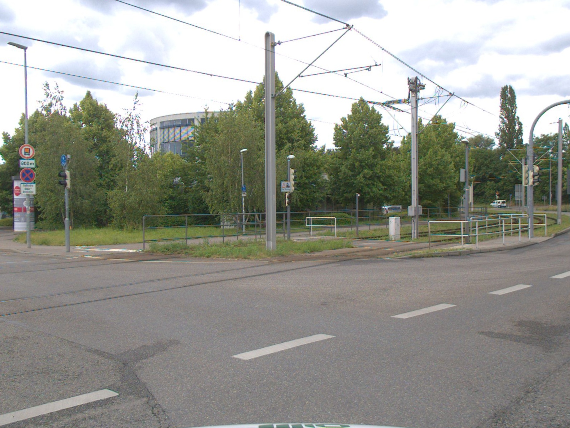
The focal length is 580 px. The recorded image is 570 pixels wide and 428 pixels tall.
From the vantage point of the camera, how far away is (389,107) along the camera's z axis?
3260cm

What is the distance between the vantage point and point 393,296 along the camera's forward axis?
1015cm

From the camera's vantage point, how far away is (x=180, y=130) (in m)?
68.2

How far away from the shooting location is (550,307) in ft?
29.4

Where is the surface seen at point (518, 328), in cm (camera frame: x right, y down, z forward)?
(305, 143, 758)

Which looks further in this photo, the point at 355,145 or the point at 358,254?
the point at 355,145

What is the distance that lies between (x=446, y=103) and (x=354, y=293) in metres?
21.5

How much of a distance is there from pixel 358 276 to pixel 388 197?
133ft

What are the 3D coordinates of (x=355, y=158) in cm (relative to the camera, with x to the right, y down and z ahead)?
(621, -465, 5108)

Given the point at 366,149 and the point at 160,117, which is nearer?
the point at 366,149

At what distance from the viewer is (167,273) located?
14697mm

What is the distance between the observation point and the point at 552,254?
18.1 m

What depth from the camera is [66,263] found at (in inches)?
717

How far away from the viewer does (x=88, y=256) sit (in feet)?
65.7

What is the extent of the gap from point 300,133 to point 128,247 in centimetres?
1931

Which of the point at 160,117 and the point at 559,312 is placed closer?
the point at 559,312

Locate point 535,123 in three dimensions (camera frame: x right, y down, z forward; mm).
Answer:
(11487, -3962, 26536)

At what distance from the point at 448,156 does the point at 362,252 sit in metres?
40.5

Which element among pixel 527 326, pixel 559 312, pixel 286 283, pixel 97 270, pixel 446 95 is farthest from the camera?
pixel 446 95

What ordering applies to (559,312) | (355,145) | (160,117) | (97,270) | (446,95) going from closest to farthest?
(559,312)
(97,270)
(446,95)
(355,145)
(160,117)

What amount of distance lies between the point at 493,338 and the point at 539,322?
3.79 ft

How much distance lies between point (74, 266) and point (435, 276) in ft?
34.2

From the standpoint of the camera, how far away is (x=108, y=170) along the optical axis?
51741 mm
